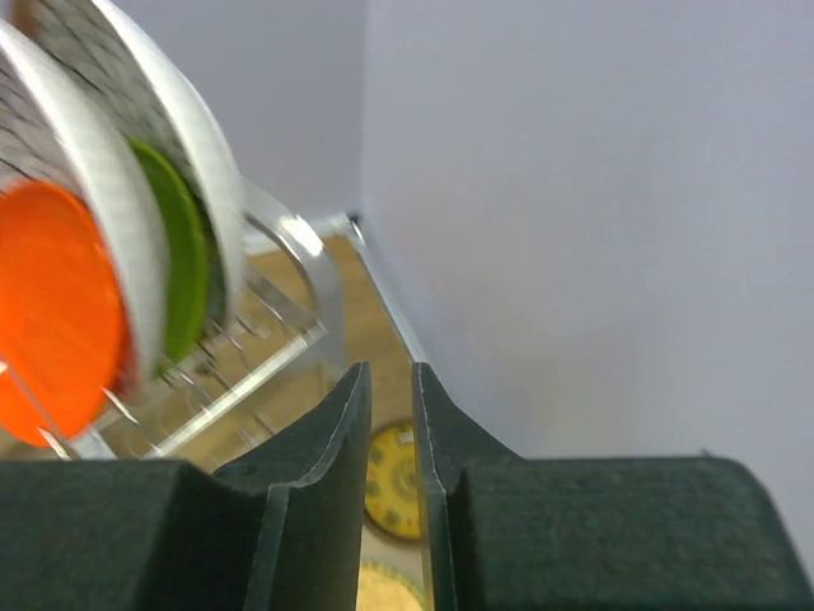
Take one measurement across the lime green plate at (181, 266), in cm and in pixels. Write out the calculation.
Real size ≈ 9.4 cm
Edges: (164, 156), (196, 343)
Size in pixels = √((196 - 164)² + (343 - 156)²) = 190 px
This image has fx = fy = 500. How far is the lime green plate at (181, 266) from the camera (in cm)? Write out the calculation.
Depth = focal length × real size / size in pixels = 500 × 9.4 / 190 = 24.7 cm
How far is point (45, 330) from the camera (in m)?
0.29
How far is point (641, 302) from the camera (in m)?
0.37
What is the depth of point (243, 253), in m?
0.23
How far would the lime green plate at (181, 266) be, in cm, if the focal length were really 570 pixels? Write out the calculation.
Depth = focal length × real size / size in pixels = 570 × 9.4 / 190 = 28.2 cm
